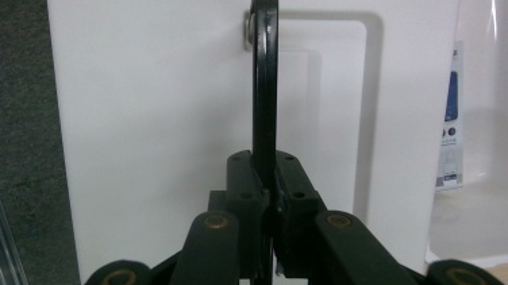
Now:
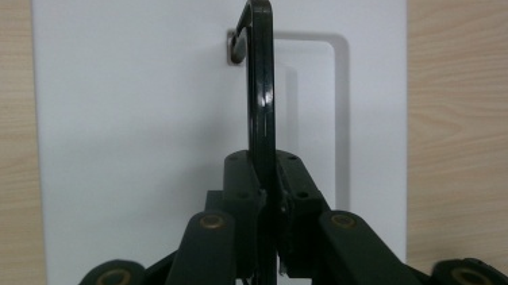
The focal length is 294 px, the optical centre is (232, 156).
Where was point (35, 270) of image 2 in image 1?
hidden
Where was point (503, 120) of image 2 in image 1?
out of view
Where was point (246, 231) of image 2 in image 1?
on the gripper
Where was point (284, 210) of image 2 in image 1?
on the gripper
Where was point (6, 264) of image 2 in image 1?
hidden
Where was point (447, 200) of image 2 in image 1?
out of view
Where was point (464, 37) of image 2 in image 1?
out of view
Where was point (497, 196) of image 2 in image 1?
out of view
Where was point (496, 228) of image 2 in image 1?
out of view
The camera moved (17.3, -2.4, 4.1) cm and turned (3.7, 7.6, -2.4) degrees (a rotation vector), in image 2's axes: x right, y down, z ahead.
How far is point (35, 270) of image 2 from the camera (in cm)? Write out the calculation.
Match in image 1: hidden, so can't triangulate
Depth ≈ 26.5 cm
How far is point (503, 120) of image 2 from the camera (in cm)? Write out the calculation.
Match in image 1: out of view, so can't triangulate
Depth ≈ 35.0 cm
